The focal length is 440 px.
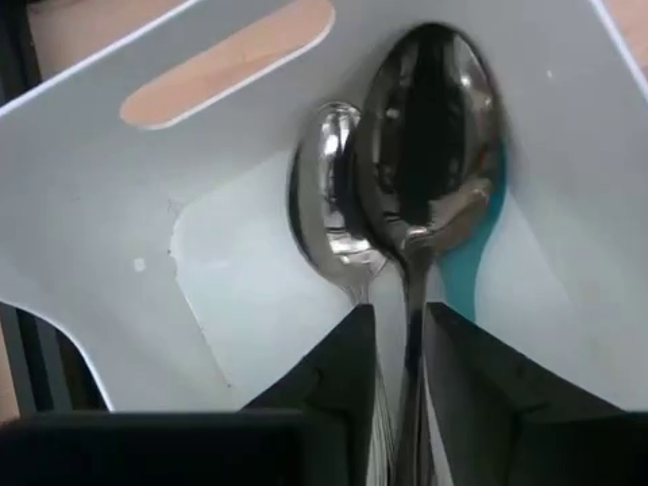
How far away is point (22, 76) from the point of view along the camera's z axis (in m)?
0.184

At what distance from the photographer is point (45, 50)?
192mm

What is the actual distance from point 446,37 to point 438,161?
0.036m

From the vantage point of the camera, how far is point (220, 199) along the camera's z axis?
0.169 meters

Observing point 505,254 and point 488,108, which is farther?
point 505,254

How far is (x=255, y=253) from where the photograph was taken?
0.546 ft

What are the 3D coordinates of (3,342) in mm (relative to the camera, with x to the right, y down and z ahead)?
(-122, 38, 177)

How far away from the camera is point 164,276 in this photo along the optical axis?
16.4cm

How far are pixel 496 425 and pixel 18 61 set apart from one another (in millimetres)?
215

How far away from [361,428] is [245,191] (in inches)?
4.67

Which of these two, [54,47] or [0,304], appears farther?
[54,47]

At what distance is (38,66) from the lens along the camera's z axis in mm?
191

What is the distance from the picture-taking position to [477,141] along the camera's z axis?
0.125 meters

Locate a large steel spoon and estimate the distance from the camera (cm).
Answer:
[428,122], 12.5 cm

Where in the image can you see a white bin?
(51, 231)

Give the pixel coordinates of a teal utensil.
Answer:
[461, 270]

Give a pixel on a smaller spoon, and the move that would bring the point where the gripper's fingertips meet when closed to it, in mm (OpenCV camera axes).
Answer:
(326,196), offset (-20, -34, 26)

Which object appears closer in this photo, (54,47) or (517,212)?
(517,212)

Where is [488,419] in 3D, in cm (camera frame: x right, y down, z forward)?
(2.5, 2.6, 6.3)

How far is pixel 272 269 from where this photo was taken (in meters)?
0.165
